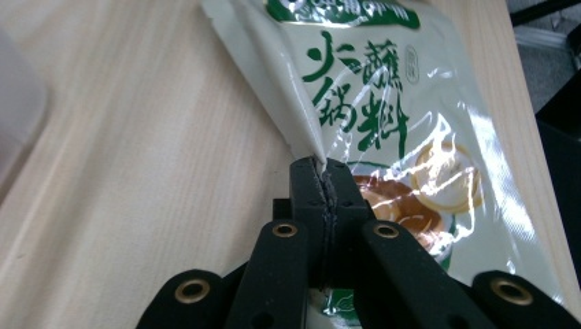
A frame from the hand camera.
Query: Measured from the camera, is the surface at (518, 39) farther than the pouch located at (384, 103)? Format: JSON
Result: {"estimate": true}
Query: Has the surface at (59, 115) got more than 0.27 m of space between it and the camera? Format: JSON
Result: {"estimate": false}
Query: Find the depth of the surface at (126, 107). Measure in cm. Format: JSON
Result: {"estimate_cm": 13.1}
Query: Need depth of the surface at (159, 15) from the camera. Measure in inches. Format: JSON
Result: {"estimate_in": 6.1}
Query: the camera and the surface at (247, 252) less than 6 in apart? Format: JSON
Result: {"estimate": true}
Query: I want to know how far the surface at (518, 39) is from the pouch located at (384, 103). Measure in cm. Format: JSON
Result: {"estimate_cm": 137.7}
